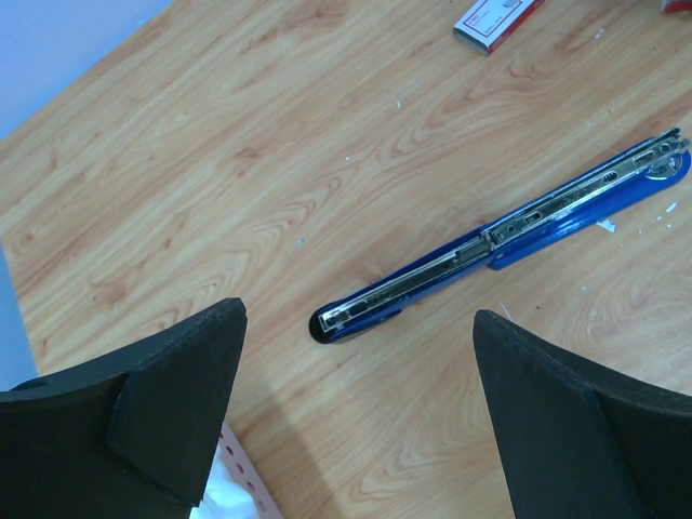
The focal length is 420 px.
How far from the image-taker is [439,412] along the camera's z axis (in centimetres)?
29.7

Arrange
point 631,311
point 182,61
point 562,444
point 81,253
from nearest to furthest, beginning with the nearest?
point 562,444 < point 631,311 < point 81,253 < point 182,61

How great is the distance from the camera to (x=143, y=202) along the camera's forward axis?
41.9cm

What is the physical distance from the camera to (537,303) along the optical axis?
296 millimetres

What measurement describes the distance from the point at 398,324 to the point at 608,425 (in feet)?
0.822

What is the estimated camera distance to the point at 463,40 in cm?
36.3

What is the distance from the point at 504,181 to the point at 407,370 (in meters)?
0.162

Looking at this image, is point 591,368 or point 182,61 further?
point 182,61

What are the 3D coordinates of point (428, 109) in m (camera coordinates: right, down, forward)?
(0.064, -0.130, 0.357)

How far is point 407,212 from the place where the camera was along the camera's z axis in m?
0.340

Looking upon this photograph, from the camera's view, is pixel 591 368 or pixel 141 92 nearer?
pixel 591 368

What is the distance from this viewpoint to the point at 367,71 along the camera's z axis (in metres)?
0.383

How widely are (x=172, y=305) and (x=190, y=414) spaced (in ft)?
0.987

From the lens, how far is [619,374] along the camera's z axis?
87mm

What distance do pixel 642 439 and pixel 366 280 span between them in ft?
0.905

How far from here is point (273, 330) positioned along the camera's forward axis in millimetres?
347

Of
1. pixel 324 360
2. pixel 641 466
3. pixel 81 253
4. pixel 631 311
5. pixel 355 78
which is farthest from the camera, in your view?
pixel 81 253

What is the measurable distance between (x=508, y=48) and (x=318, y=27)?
18.3cm

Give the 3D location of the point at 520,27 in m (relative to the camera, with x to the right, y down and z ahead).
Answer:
(0.142, -0.199, 0.352)

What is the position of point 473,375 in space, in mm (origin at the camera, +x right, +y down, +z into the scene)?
(85, 79, 297)

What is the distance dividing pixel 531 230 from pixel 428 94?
0.155 metres

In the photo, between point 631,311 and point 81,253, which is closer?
point 631,311

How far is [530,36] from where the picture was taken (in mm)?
347
